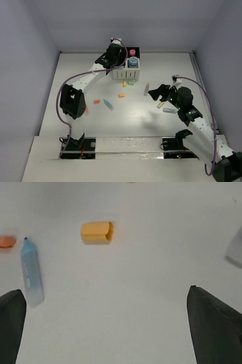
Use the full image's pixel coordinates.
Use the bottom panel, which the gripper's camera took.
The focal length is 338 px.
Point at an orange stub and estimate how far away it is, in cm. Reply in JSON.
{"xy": [96, 231], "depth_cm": 39.7}
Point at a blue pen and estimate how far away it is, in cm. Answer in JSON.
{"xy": [32, 270], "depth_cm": 44.3}
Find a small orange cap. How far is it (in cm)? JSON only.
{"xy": [1, 242], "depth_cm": 49.2}
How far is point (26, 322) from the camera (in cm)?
43.4
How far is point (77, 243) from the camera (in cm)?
42.9
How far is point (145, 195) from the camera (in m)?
0.39
